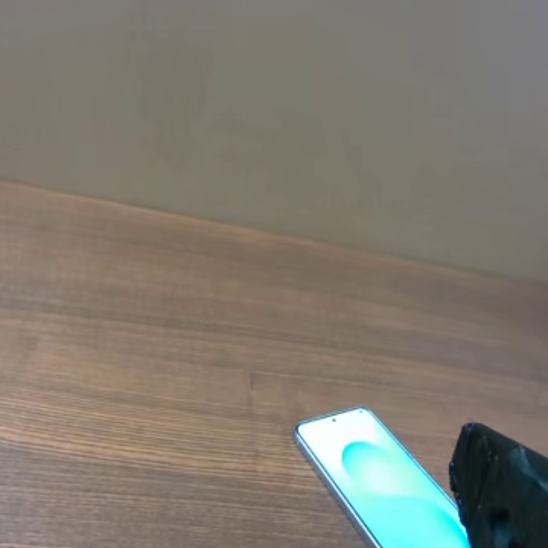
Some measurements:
From where this photo was taken, how far away is the phone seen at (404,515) (inches)? Digits only.
Answer: 11.5
Lateral shift needed to align the end effector with the phone (inches)?
Answer: 4.4 to the right
camera image wise should i go up or down to be aiming at the phone
Answer: down
